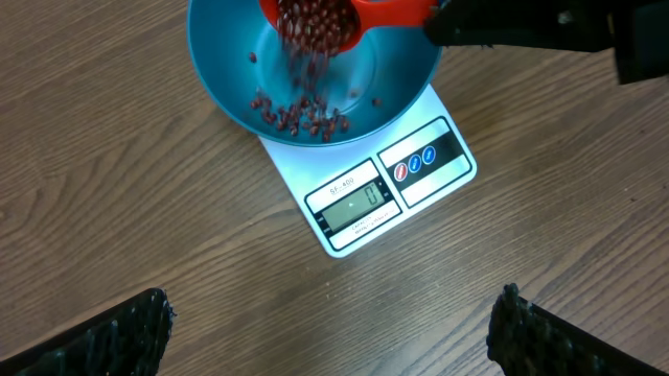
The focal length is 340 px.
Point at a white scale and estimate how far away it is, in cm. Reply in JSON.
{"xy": [366, 182], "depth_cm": 29.1}
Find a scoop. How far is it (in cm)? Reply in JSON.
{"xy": [391, 17], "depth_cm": 18.3}
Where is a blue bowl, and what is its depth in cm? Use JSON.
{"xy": [384, 71], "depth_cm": 27.8}
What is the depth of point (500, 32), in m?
0.163
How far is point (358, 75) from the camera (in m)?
0.281
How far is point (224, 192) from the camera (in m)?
0.311
